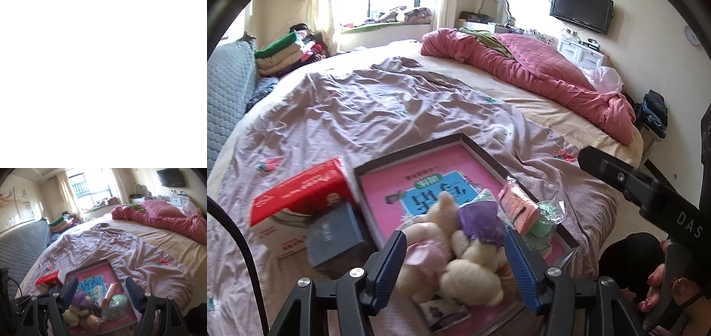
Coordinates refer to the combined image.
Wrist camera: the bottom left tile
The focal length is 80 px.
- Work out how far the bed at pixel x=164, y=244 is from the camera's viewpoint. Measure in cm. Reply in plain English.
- Along the camera's viewing axis, the bed at pixel x=164, y=244 is 37.5 cm out.
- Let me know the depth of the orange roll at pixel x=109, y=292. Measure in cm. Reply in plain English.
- From the look of it, the orange roll at pixel x=109, y=292 is 20.2 cm from the camera.
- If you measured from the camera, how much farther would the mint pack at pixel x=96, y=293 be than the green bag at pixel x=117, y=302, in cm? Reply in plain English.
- The difference in camera distance, the mint pack at pixel x=96, y=293 minus the green bag at pixel x=117, y=302, is 5.7 cm.
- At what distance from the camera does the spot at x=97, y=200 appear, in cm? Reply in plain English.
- The camera is separated from the spot at x=97, y=200 by 314.5 cm.
